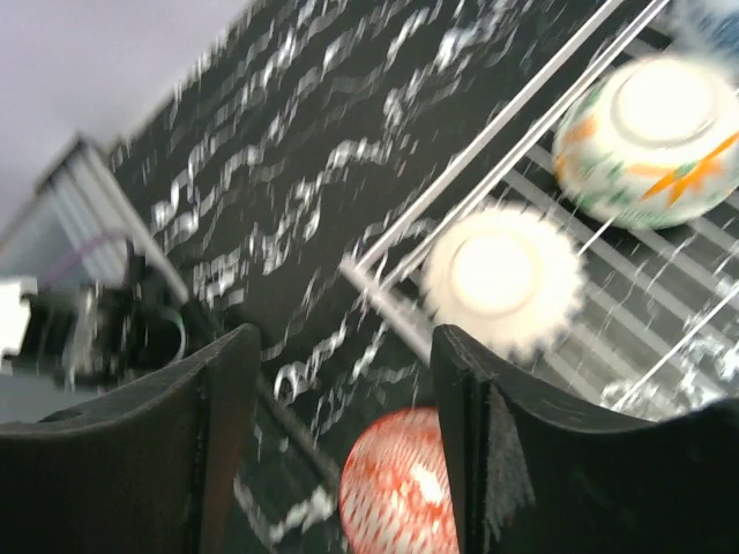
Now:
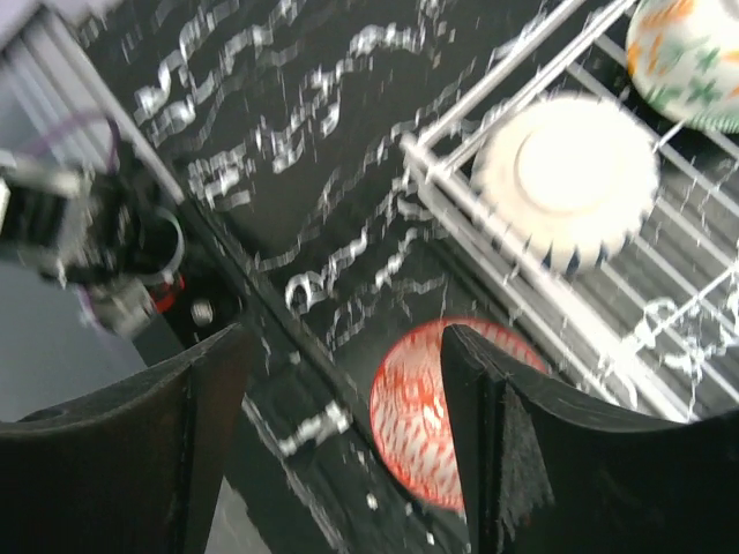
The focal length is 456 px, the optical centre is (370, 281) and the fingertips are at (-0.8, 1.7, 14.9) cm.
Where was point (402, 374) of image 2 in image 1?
[374, 462]
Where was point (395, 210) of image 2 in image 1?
[368, 305]
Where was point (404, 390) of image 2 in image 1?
[377, 477]
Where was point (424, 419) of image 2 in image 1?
[397, 506]
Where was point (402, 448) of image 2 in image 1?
[374, 537]
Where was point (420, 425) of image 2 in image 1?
[394, 512]
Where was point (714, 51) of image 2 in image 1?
[619, 163]
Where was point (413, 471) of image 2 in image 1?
out of view
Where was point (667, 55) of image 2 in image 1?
[585, 166]
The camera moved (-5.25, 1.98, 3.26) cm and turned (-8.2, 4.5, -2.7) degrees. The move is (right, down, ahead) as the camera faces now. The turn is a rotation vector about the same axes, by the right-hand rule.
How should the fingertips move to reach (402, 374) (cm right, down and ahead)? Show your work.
Same point in image 1: (374, 462)
Lens distortion: small
Corrected for the turn = (374, 462) rotated by (8.2, -4.5, 2.7) degrees = (332, 390)
Parallax in x = 332 − 402 = -70 px
Pixels from centre = 332 − 370 = -38 px
Depth = (focal length × move right − pixels from centre × move ahead) ÷ parallax = (456 × (-5.25) − (-38) × 3.26) ÷ (-70) = (-2394 − (-123.88)) ÷ (-70) = -2270.12 ÷ (-70) = 32.4 cm
Right of the camera = (x − centre x) × depth ÷ focal length = (402 − 370) × 32.4 ÷ 456 = 2.3 cm
Down from the camera = (y − centre y) × depth ÷ focal length = (374 − 281) × 32.4 ÷ 456 = 6.6 cm
Offset = (right, down, depth) − fingertips = (2.3, 6.6, 32.4) − (-0.8, 1.7, 14.9) = (3.1, 4.9, 17.5) cm
Between the fingers? no
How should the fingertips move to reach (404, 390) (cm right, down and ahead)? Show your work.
Same point in image 1: (377, 477)
Lens distortion: small
Corrected for the turn = (377, 477) rotated by (8.2, -4.5, 2.7) degrees = (334, 403)
Parallax in x = 334 − 404 = -70 px
Pixels from centre = 334 − 370 = -36 px
Depth = (focal length × move right − pixels from centre × move ahead) ÷ parallax = (456 × (-5.25) − (-36) × 3.26) ÷ (-70) = (-2394 − (-117.36)) ÷ (-70) = -2276.64 ÷ (-70) = 32.5 cm
Right of the camera = (x − centre x) × depth ÷ focal length = (404 − 370) × 32.5 ÷ 456 = 2.4 cm
Down from the camera = (y − centre y) × depth ÷ focal length = (390 − 281) × 32.5 ÷ 456 = 7.8 cm
Offset = (right, down, depth) − fingertips = (2.4, 7.8, 32.5) − (-0.8, 1.7, 14.9) = (3.2, 6.1, 17.6) cm
Between the fingers? no
